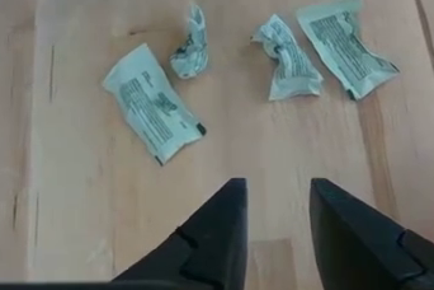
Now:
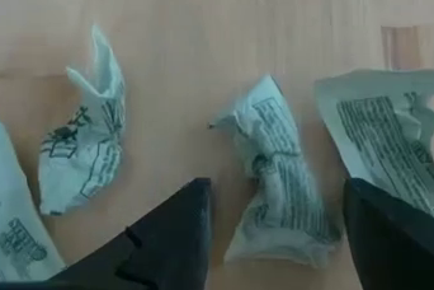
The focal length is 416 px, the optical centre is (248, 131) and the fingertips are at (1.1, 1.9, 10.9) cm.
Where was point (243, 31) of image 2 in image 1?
out of view
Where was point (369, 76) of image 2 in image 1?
[323, 6]
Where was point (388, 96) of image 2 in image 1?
[334, 14]
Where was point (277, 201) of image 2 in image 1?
[288, 64]
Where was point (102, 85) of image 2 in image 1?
[197, 21]
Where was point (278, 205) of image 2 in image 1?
[289, 66]
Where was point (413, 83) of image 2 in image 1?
[345, 6]
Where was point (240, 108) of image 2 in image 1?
[264, 27]
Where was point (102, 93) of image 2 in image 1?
[198, 24]
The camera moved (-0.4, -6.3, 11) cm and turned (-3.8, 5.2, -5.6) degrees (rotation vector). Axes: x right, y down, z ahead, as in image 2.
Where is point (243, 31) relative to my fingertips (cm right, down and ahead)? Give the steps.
Same point in image 1: out of view, so can't triangulate
Depth by eye: about 12.0 cm
Right of the camera = (x - centre x) * depth / focal length = (243 - 248) * 12.0 / 416 = -0.1 cm
Down from the camera = (y - centre y) * depth / focal length = (31 - 131) * 12.0 / 416 = -2.9 cm
Offset = (right, down, depth) - fingertips = (-0.1, -2.9, 12.0) - (1.1, 1.9, 10.9) = (-1.2, -4.8, 1.1) cm
Between the fingers? no
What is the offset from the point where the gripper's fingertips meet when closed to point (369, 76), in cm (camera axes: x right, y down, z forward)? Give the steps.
Same point in image 1: (323, 6)
Lens distortion: small
Without the rotation = (323, 6) rotated by (3.8, -5.2, 5.6) degrees = (299, -17)
Parallax in y = -17 - 76 = -93 px
Pixels from centre = -17 - 131 = -148 px
Depth = (focal length * move down - pixels from centre * move ahead) / parallax = (416 * (-6.3) - (-148) * 11) / (-93) = (-2620.8 - (-1628)) / (-93) = -992.8 / (-93) = 10.7 cm
Right of the camera = (x - centre x) * depth / focal length = (369 - 248) * 10.7 / 416 = 3.1 cm
Down from the camera = (y - centre y) * depth / focal length = (76 - 131) * 10.7 / 416 = -1.4 cm
Offset = (right, down, depth) - fingertips = (3.1, -1.4, 10.7) - (1.1, 1.9, 10.9) = (2.0, -3.3, -0.2) cm
Between the fingers? no
